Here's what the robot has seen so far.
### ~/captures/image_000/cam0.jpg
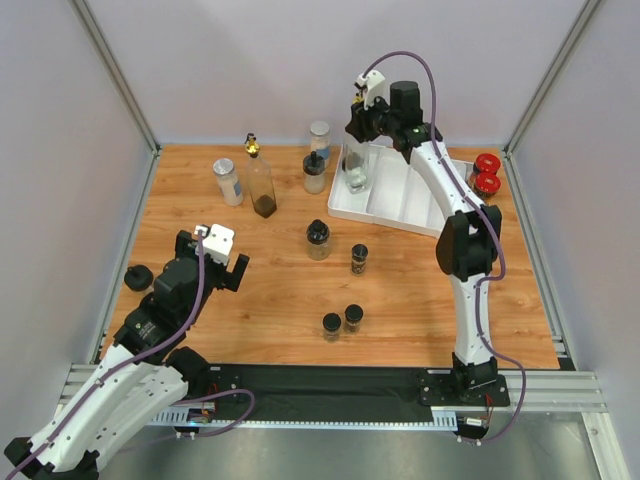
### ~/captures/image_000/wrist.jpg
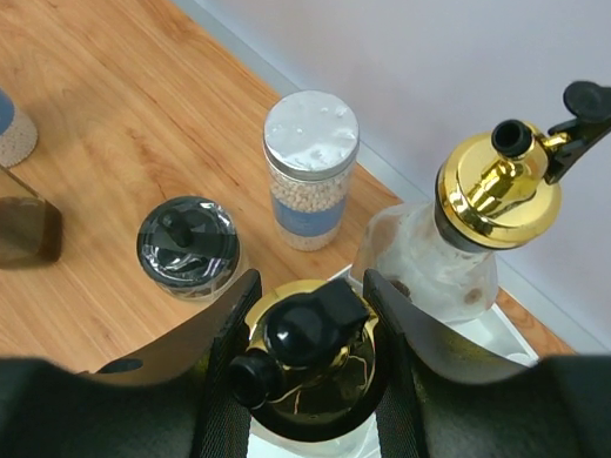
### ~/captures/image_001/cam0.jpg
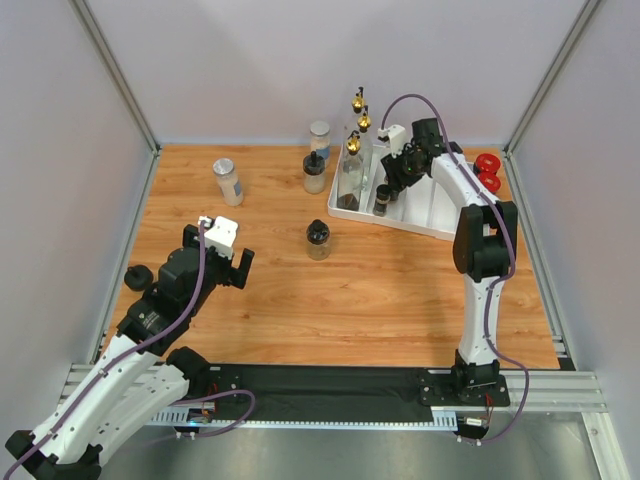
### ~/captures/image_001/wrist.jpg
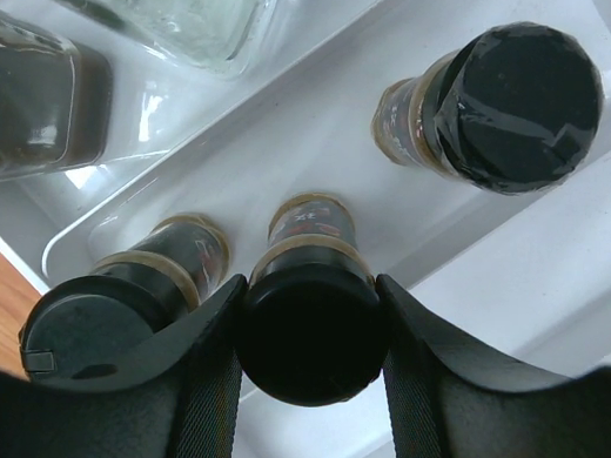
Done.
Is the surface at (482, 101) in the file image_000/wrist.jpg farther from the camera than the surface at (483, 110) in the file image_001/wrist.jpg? yes
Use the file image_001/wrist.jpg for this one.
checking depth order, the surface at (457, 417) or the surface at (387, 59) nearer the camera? surface at (457, 417)
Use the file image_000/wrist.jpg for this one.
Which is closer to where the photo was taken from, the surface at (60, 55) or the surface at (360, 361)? surface at (360, 361)
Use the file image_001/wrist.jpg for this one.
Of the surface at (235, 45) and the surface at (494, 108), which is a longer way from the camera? surface at (235, 45)
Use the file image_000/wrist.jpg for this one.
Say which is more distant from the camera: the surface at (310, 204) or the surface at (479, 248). surface at (310, 204)
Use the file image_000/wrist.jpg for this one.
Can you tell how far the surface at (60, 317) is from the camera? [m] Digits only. 0.377
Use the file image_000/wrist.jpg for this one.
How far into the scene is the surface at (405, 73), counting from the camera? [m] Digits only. 0.331
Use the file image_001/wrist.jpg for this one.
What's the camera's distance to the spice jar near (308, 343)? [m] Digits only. 0.110
